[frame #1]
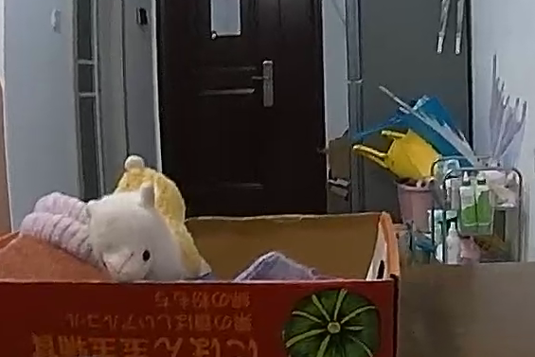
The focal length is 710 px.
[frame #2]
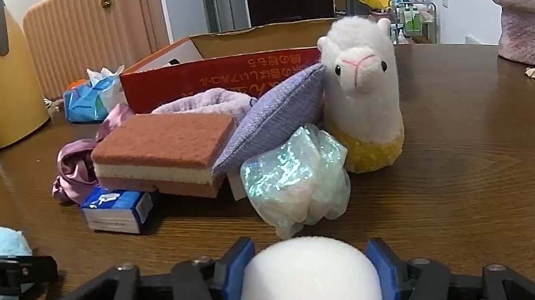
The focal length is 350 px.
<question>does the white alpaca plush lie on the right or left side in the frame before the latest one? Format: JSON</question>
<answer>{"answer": "left"}</answer>
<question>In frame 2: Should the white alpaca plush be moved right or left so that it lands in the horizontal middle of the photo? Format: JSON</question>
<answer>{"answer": "left"}</answer>
